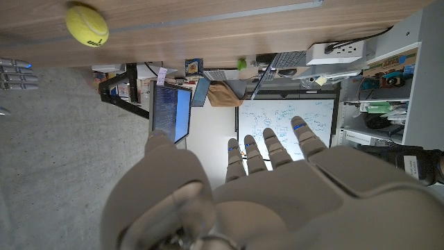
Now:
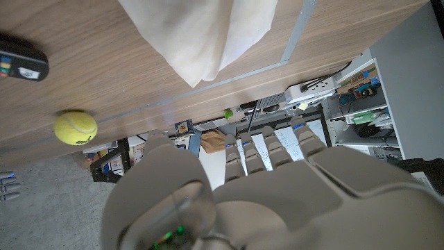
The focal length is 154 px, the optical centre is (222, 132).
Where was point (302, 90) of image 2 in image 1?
[326, 51]
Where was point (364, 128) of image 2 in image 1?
[375, 118]
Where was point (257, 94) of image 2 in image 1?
[277, 45]
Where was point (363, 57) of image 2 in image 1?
[408, 37]
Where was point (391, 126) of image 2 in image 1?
[403, 123]
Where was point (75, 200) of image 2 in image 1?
[84, 115]
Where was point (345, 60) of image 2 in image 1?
[386, 22]
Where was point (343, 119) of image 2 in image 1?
[358, 104]
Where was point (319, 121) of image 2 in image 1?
[332, 101]
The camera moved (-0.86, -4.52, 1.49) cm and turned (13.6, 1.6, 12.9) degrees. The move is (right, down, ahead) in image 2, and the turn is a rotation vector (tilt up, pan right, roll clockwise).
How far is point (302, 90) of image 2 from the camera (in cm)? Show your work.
Same point in image 1: (326, 51)
Lens distortion: small, but non-square pixels can throw off triangulation
Depth ~ 50.7 cm
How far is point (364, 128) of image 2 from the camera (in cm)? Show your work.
Same point in image 1: (375, 118)
Lens distortion: small
With the camera's turn undone = (375, 118) rotated by (-13.6, -1.6, -12.9) degrees = (361, 122)
Disparity in y = 122 - 128 = -6 px, too small to triangulate
Depth ~ 172.6 cm
